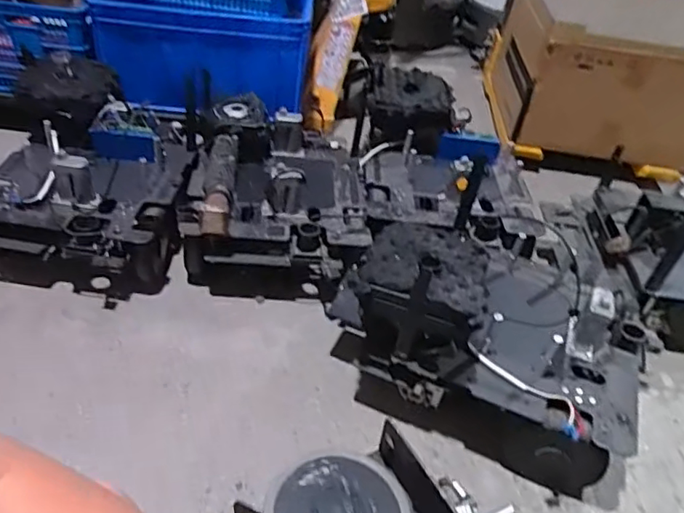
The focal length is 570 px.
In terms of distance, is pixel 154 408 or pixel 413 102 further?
pixel 413 102

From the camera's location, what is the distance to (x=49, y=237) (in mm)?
1138

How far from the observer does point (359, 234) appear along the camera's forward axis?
1.285m

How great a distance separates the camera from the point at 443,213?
141.4cm

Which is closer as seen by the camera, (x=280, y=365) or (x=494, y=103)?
(x=280, y=365)

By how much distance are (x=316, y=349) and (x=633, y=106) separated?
127.5 cm

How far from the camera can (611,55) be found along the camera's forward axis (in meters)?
1.732

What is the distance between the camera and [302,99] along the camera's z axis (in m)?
1.998

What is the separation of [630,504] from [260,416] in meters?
0.677

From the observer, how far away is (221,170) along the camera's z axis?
4.143 ft

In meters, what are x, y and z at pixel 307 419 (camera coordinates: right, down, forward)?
(-0.066, 0.305, 1.066)

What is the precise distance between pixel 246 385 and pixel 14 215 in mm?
594

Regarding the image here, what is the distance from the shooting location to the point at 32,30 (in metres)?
1.376

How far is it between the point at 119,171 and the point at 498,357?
937mm

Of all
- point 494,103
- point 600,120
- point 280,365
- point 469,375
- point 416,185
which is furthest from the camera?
point 494,103

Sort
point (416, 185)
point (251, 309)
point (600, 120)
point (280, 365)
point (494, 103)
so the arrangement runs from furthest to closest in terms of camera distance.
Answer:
point (494, 103)
point (600, 120)
point (416, 185)
point (251, 309)
point (280, 365)

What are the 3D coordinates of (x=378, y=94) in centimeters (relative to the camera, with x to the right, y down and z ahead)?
(9.9, -45.1, 159.9)

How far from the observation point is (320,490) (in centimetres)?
57.4

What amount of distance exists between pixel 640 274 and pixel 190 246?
1040 millimetres

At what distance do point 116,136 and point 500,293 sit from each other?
3.019ft

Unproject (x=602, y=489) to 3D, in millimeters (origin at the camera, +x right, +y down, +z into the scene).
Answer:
(457, 411, 1047)

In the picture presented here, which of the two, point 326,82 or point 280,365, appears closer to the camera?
point 280,365

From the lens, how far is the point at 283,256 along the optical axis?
1.246 metres
